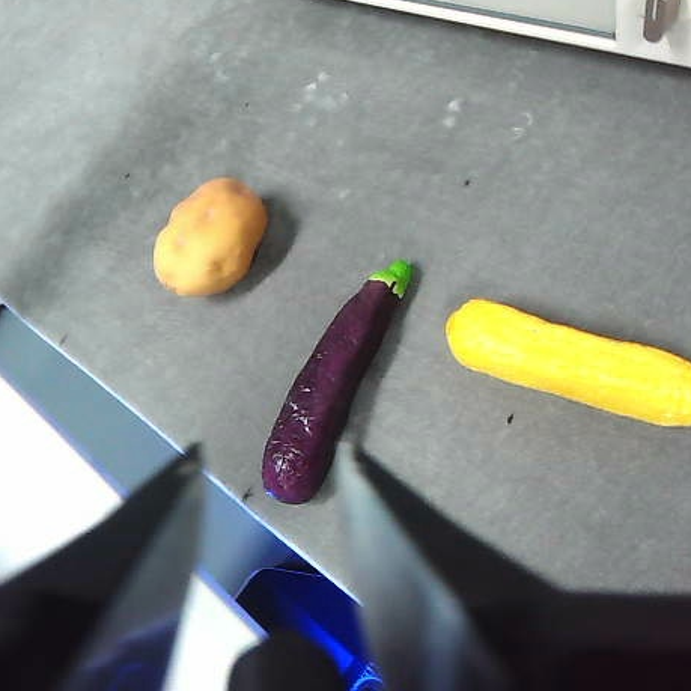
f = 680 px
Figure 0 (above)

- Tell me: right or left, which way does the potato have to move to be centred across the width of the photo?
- Right.
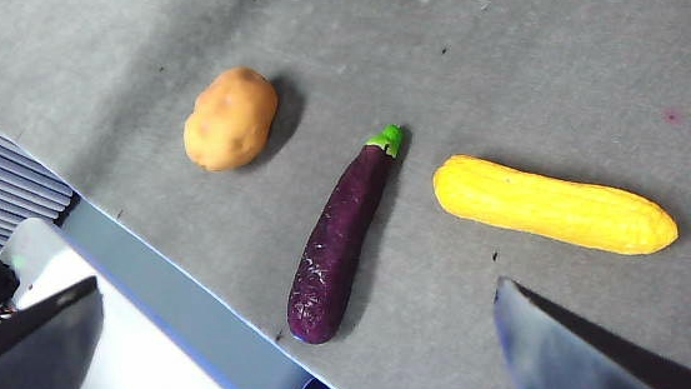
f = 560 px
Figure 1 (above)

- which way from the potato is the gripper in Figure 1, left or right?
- Right.
